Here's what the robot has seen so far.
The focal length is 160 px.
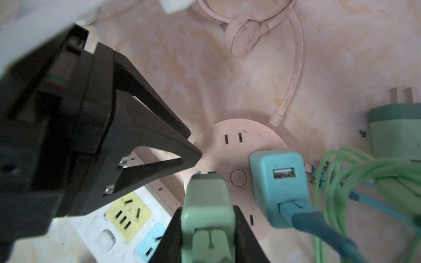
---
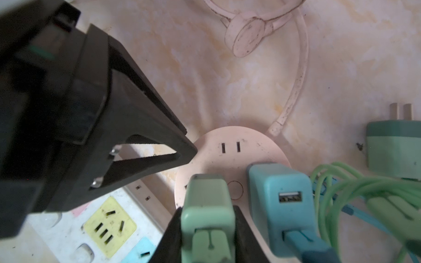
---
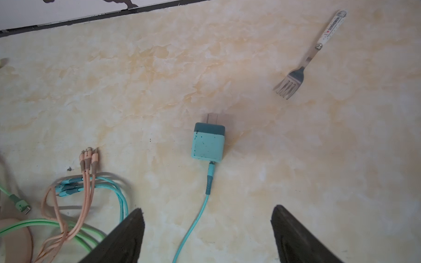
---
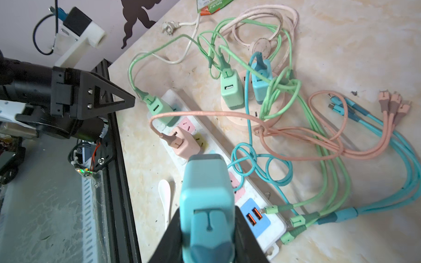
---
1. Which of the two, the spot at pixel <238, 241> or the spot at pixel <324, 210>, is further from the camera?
The spot at pixel <324, 210>.
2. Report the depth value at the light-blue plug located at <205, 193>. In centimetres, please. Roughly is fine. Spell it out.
Seven centimetres.
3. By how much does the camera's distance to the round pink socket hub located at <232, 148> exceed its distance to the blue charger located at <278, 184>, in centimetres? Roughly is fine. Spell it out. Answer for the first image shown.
Five centimetres.
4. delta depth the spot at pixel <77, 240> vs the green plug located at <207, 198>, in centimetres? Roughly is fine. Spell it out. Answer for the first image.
Ten centimetres.
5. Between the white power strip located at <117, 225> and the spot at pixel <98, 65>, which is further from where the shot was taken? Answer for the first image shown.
The white power strip located at <117, 225>.
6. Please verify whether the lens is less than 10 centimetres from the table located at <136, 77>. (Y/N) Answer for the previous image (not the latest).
N.
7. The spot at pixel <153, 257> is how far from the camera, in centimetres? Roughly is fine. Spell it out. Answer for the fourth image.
Six centimetres.
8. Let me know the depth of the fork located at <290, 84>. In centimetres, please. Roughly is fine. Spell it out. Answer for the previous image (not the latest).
Twenty-three centimetres.
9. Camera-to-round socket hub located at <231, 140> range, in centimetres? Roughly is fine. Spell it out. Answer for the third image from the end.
Thirteen centimetres.
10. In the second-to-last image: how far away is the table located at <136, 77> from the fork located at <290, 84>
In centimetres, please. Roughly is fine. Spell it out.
Twenty-six centimetres.
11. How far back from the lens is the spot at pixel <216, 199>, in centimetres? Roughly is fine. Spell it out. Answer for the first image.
Eight centimetres.
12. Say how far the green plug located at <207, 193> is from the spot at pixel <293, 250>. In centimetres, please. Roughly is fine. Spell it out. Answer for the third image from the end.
Five centimetres.
